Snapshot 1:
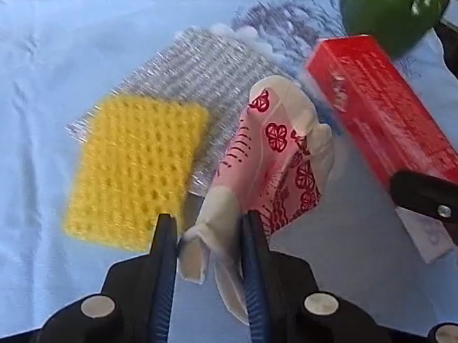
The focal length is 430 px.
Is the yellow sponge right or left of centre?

left

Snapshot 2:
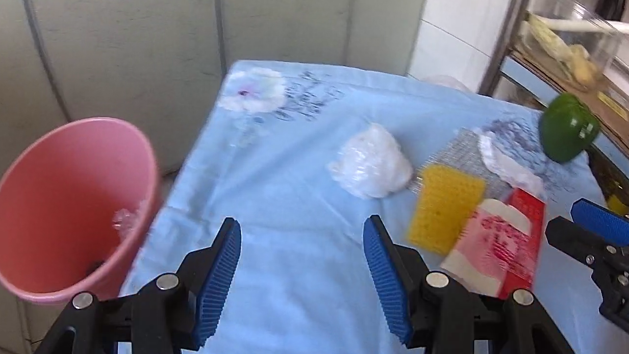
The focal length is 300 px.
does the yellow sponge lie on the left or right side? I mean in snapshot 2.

right

